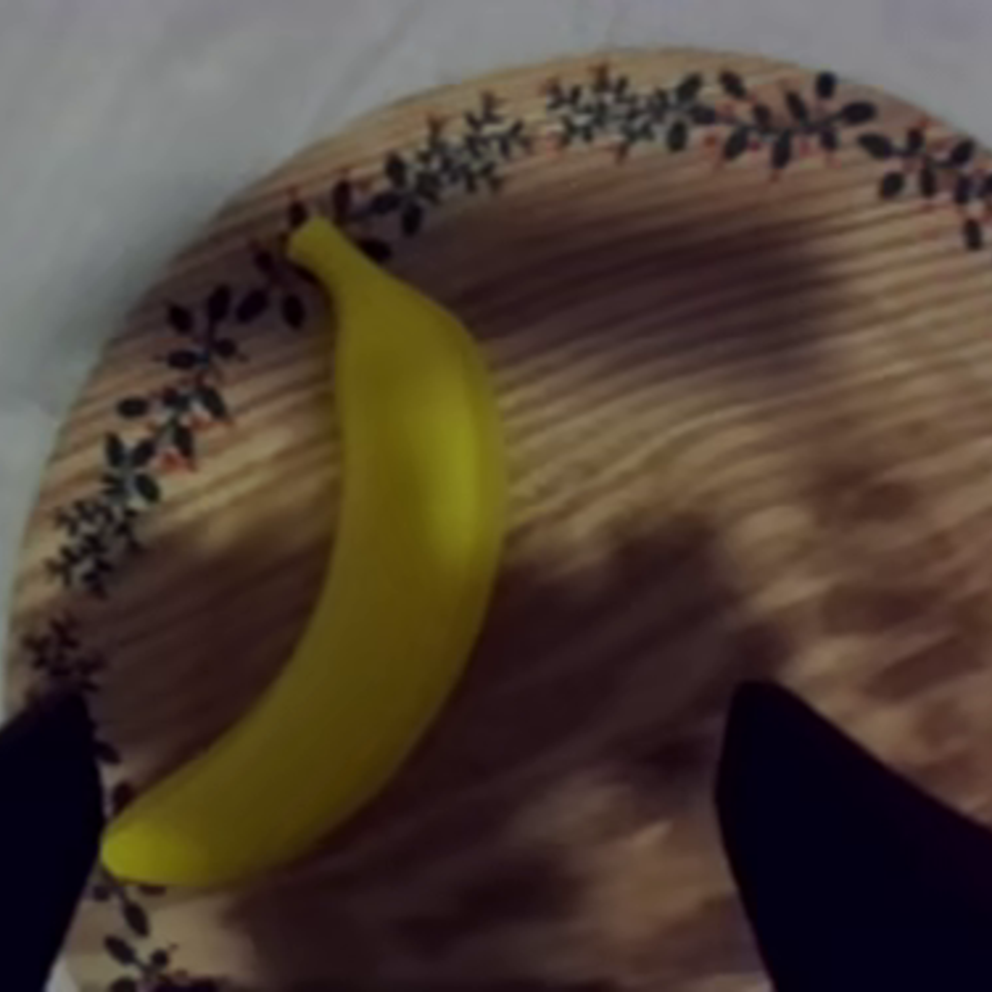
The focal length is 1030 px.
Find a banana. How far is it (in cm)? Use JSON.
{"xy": [317, 745], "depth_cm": 19.1}
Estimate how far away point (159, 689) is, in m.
0.221
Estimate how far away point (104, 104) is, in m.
0.236
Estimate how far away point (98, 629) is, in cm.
22.1
